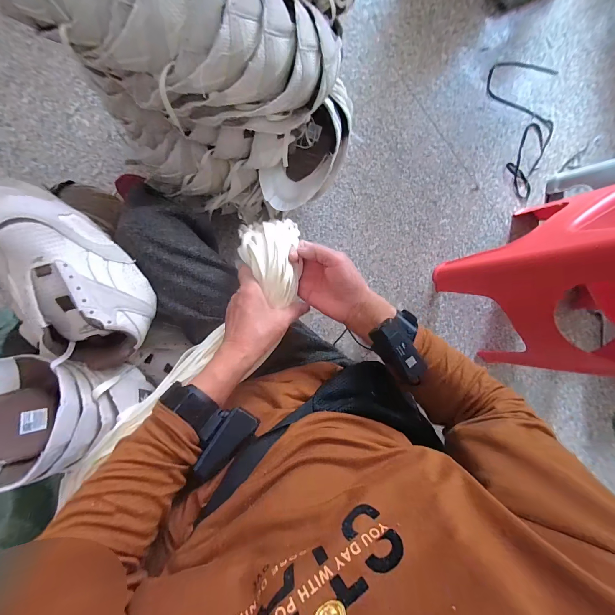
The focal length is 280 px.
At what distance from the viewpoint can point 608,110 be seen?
946 mm

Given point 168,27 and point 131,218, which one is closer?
point 168,27

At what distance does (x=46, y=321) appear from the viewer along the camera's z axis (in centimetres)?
33.8

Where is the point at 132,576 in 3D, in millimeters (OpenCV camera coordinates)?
(-148, 228, 240)

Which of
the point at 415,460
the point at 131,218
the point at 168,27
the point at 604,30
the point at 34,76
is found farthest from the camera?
the point at 604,30

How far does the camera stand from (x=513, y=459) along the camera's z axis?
0.765 ft

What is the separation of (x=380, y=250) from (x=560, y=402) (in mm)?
770

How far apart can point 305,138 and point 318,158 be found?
42 millimetres

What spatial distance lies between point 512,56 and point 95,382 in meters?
1.409

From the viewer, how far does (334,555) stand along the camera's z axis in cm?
18.5

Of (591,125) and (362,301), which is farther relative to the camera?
(591,125)

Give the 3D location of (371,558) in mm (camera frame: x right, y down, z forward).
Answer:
(41, 160, 181)

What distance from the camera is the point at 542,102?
3.001 feet

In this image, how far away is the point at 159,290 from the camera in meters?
0.393

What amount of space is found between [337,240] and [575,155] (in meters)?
0.839

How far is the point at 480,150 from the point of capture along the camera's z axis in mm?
888

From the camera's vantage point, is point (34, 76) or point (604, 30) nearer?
point (34, 76)

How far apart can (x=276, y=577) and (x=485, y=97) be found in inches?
49.21

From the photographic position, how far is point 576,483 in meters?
0.198

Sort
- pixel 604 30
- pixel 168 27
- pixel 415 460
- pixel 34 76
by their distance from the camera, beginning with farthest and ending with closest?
pixel 604 30 > pixel 34 76 > pixel 168 27 > pixel 415 460

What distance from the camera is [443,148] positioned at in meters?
0.882

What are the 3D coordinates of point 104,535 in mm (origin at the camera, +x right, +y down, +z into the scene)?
(-153, 172, 214)

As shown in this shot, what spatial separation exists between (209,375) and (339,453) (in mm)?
151
